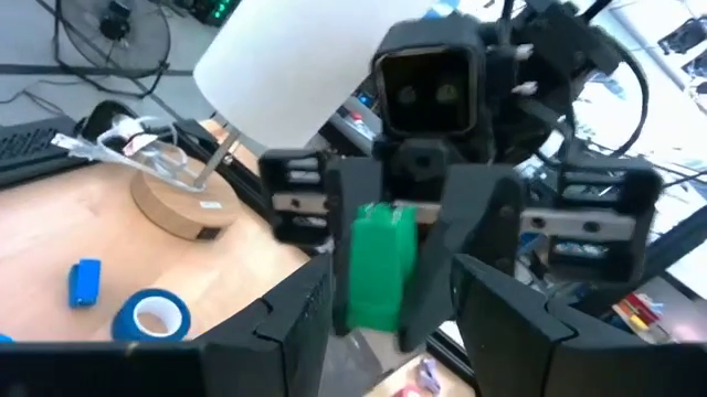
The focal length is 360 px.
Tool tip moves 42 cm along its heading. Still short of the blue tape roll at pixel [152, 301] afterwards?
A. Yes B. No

B. No

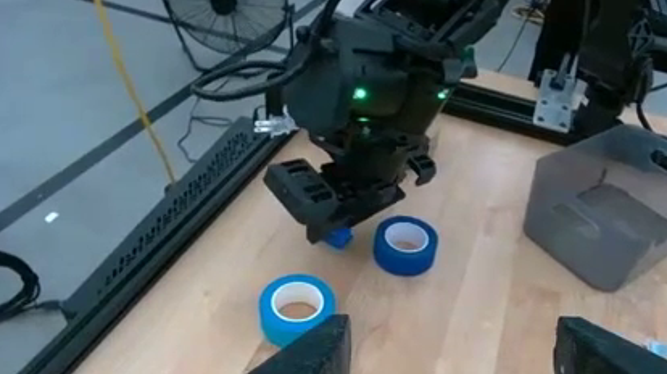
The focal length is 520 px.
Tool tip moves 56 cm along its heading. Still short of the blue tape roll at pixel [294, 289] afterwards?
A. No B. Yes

A. No

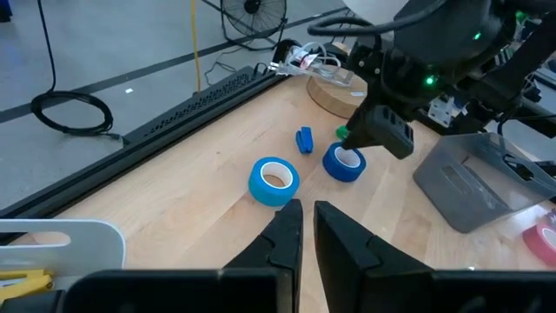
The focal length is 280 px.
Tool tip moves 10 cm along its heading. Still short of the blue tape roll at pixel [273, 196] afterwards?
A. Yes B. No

A. Yes

